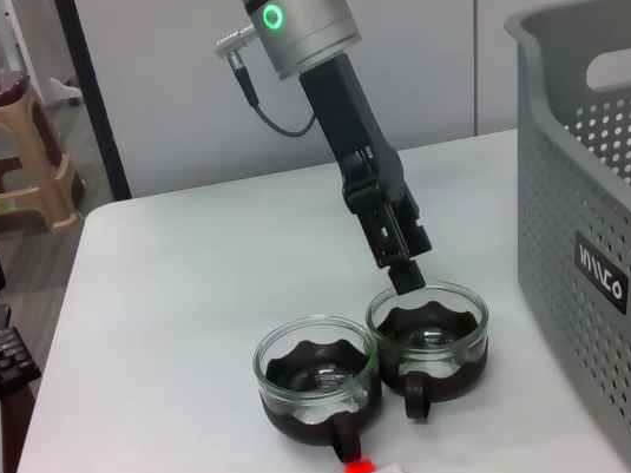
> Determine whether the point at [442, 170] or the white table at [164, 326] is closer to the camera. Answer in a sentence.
Between the point at [442, 170] and the white table at [164, 326], the one more in the foreground is the white table at [164, 326].
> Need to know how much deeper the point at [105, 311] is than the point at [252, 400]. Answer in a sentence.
Seen from the camera, the point at [105, 311] lies further off than the point at [252, 400] by about 11.7 centimetres.
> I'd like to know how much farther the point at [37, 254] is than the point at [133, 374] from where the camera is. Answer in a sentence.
The front-to-back separation from the point at [133, 374] back to the point at [37, 254] is 178.8 centimetres.
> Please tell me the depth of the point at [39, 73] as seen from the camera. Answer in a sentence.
In camera coordinates, the point at [39, 73] has a depth of 353.9 centimetres.
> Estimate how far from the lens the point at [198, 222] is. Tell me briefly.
The point at [198, 222] is at a depth of 70.1 centimetres.
